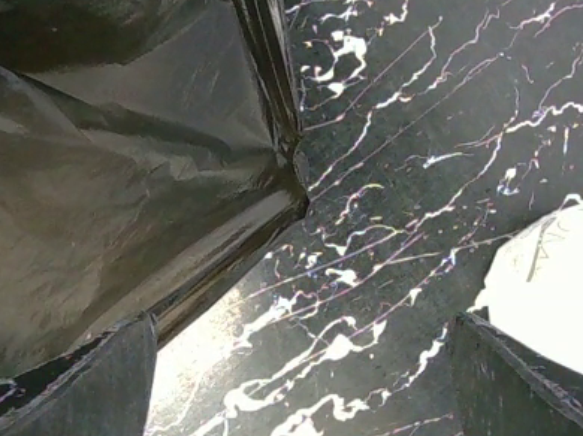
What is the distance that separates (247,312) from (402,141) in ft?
0.507

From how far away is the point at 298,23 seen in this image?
15.39 inches

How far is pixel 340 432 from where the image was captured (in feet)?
1.284

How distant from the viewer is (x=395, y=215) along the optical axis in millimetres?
393

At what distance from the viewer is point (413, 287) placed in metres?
0.393

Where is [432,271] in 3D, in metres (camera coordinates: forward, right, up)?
(0.394, 0.096, -0.036)

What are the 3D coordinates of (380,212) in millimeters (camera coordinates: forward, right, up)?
(393, 60, 3)

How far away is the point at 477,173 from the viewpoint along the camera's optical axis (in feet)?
1.296

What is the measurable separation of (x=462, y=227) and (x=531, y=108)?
94mm

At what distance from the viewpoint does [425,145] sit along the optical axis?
39.4cm

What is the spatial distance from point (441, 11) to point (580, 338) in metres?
0.227

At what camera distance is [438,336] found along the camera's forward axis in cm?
39.4

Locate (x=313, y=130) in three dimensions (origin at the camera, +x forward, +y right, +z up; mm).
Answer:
(391, 15, 57)

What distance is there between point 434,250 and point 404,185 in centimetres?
4.8

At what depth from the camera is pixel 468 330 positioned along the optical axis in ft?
0.420

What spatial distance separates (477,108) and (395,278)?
128 millimetres

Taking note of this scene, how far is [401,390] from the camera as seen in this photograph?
1.289ft

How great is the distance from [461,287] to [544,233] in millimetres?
76
